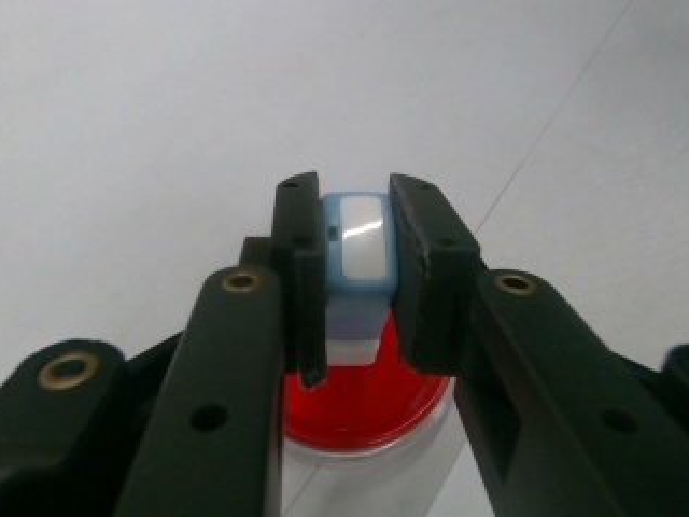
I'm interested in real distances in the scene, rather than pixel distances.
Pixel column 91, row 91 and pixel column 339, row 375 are 0.187 m apart.
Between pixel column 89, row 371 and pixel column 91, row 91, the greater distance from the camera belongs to pixel column 91, row 91.
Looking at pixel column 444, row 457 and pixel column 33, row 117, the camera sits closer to pixel column 444, row 457.
